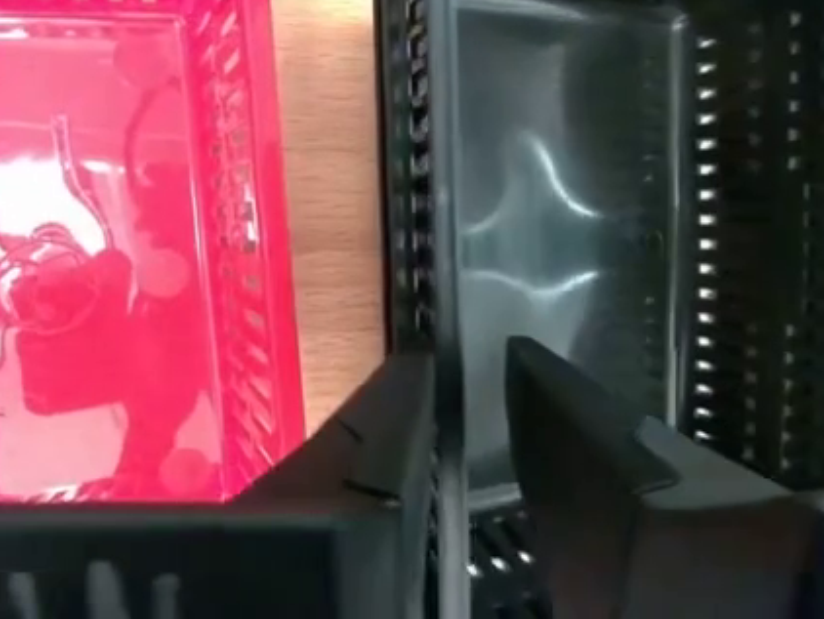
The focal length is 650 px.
how far away is the wood strip seen at 327,209 from the camera in this shot
I need it in m. Digits only.
Answer: 0.171
How much should the hand move up or down, in its own frame, to line up with the wood strip seen at 327,209? I need it in m.
Answer: up by 0.011
How far is the wood strip seen at 327,209 laterally from where the fingertips are? I need it in m.
Answer: left by 0.039
